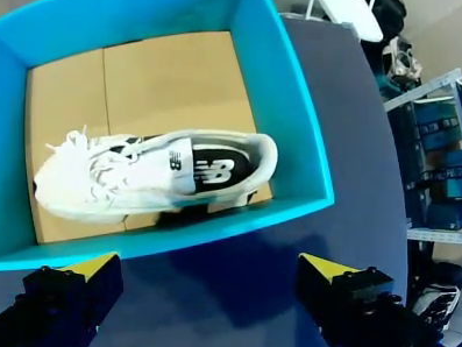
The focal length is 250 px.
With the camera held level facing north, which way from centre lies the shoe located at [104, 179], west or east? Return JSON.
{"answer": "west"}
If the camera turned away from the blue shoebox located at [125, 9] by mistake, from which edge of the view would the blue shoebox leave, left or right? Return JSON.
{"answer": "left"}
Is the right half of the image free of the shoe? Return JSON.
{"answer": "yes"}
